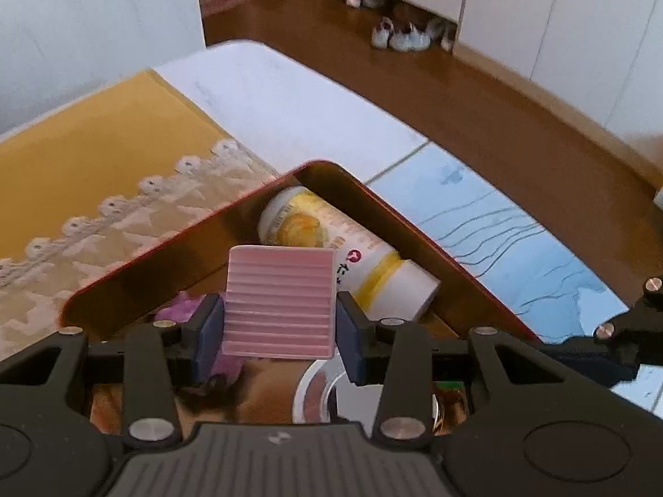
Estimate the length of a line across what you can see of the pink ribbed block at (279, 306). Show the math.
Actual size: about 4.0 cm
Endpoints: (277, 357), (282, 247)
Apparent size = sqrt((282 - 277)^2 + (357 - 247)^2) = 110 px
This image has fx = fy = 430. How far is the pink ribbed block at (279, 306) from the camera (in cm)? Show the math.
Distance = focal length * actual size / apparent size = 430 * 4.0 / 110 = 15.6 cm
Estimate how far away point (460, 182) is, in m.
0.326
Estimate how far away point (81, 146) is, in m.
0.363
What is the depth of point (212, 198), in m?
0.317
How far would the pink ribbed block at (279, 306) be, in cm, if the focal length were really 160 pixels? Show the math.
Distance = focal length * actual size / apparent size = 160 * 4.0 / 110 = 5.8 cm
